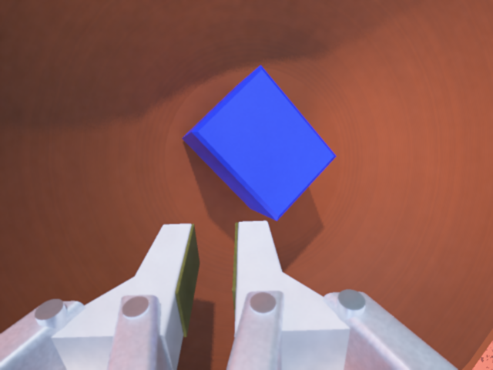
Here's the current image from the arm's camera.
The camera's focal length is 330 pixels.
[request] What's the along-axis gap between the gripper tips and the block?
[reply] 2.2 cm
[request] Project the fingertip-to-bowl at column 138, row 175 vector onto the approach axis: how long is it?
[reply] 3.4 cm
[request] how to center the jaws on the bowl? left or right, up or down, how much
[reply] Left: 3.0 cm and up: 0.3 cm
